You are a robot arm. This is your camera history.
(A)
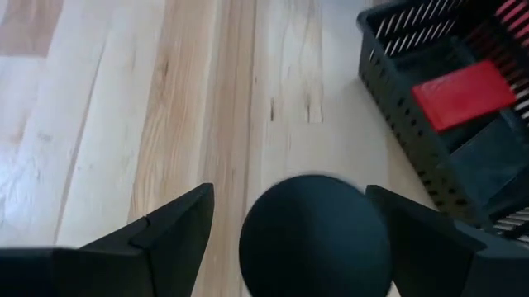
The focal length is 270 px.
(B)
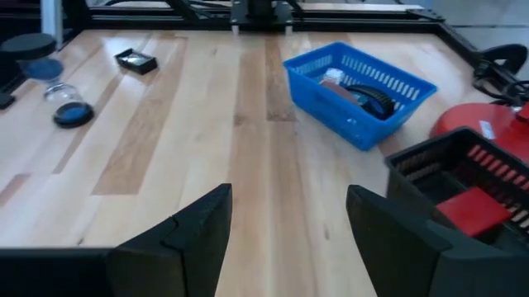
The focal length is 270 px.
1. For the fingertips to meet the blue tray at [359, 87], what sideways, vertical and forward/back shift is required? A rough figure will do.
115 millimetres to the right, 9 millimetres up and 268 millimetres forward.
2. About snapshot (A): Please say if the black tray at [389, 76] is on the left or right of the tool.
Confirmed: right.
